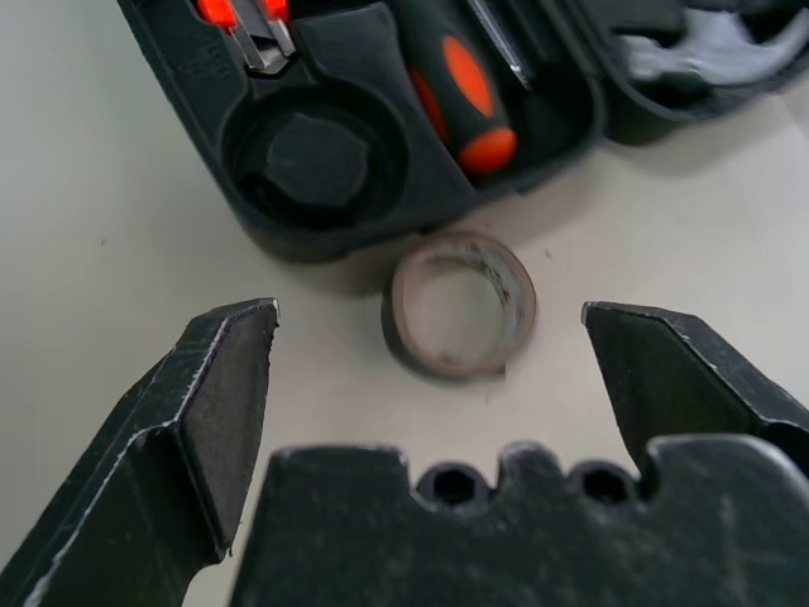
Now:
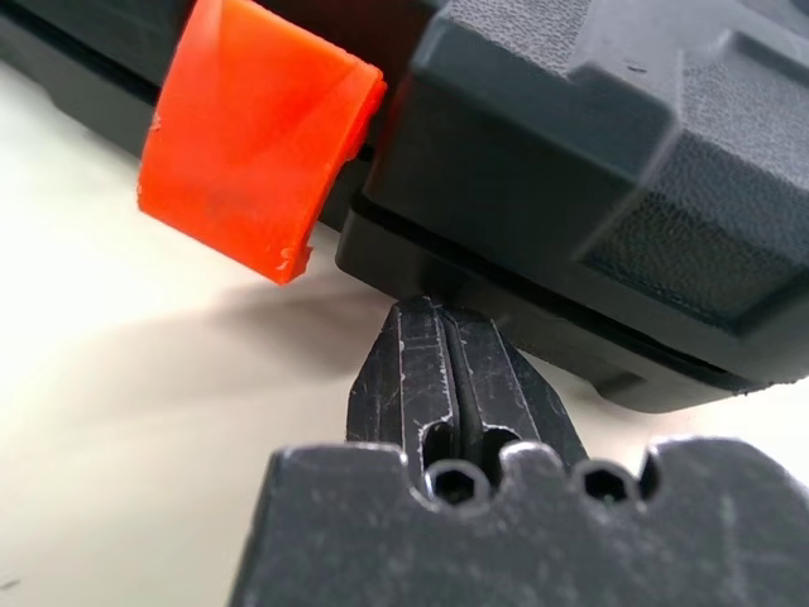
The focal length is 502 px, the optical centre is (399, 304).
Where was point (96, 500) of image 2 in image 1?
[104, 232]
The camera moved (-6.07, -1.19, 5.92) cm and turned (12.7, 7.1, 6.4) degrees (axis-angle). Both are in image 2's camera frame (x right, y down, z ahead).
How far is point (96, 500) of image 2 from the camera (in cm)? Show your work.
Same point in image 1: (104, 232)
Lens distortion: small
Corrected for the turn = (104, 232) rotated by (-12.7, -7.1, -6.4) degrees = (13, 382)
Shift in y = 382 - 500 = -118 px
Pixels from centre = 382 - 304 = 78 px
Depth = (focal length × move down - pixels from centre × move ahead) / shift = (502 × (-1.19) - 78 × 5.92) / (-118) = (-597.38 - 461.76) / (-118) = -1059.14 / (-118) = 9.0 cm
